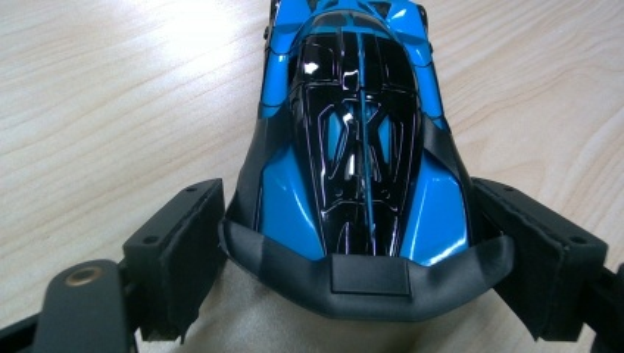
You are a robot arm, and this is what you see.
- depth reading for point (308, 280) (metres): 0.063
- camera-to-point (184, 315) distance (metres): 0.067
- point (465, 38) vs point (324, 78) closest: point (324, 78)
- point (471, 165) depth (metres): 0.127
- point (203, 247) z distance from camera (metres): 0.075
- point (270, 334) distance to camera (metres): 0.092
